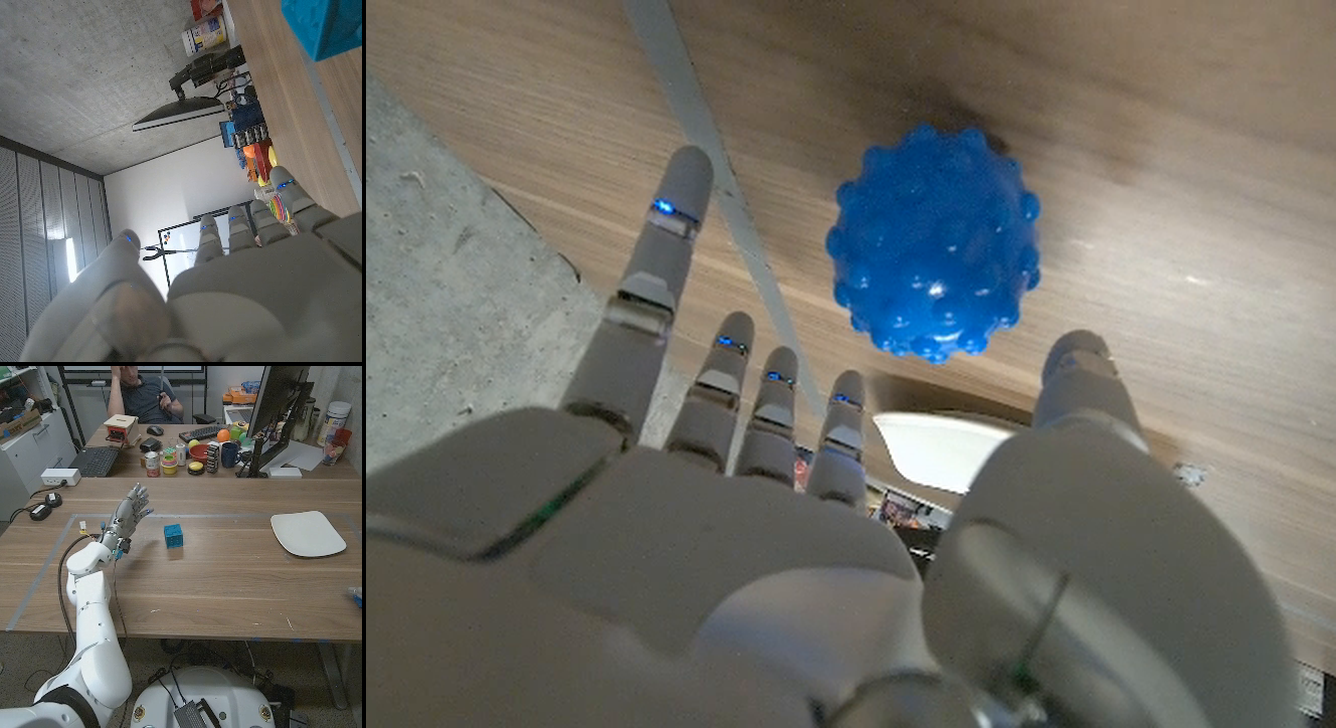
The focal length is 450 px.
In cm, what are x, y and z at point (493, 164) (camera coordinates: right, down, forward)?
(-22.6, -11.6, 28.7)

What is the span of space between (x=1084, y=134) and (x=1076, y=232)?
0.115 ft

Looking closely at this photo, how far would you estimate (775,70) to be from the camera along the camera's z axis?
144 mm

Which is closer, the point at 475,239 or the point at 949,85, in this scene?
the point at 949,85

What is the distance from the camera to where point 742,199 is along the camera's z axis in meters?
0.208

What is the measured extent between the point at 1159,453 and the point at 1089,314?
0.433 ft

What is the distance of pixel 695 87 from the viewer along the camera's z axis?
163 mm

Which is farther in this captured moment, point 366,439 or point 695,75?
point 366,439

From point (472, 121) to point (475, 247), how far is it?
4.56 inches

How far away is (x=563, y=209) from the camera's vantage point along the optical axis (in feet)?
0.992

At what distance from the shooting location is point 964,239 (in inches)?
4.25

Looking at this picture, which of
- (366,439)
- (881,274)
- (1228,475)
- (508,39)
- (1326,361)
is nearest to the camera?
(881,274)

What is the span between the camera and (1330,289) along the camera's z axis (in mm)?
129

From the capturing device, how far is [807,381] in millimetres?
416

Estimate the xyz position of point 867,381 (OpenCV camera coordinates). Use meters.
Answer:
(0.014, 0.013, 0.350)

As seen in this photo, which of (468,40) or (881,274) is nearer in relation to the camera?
(881,274)

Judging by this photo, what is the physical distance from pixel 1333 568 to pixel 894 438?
0.304 metres

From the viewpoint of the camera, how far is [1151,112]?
0.109 m

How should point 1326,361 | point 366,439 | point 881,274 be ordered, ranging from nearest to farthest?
1. point 881,274
2. point 1326,361
3. point 366,439

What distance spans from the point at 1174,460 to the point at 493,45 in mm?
381

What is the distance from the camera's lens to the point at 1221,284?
143 mm

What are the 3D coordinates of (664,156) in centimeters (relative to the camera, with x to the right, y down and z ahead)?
(-8.5, -8.7, 20.6)

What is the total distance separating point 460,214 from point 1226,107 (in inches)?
16.44
